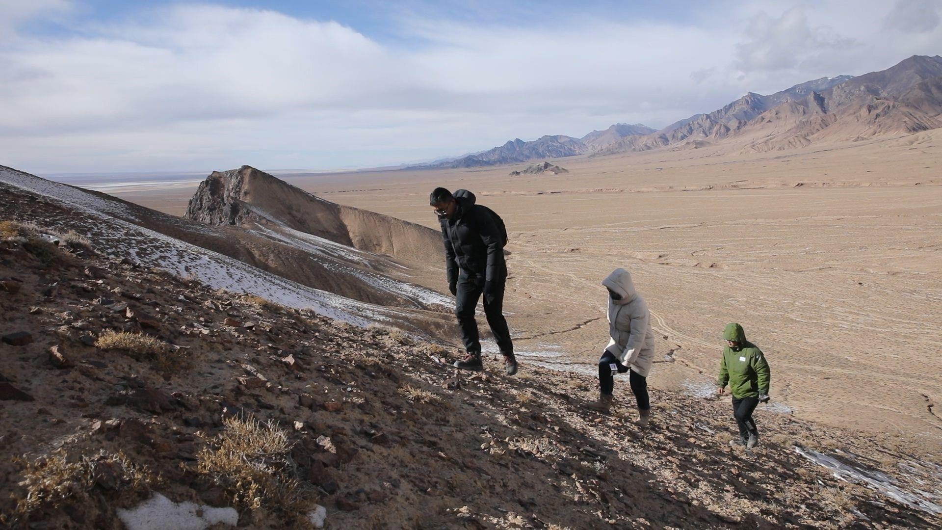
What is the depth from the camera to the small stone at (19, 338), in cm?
336.9
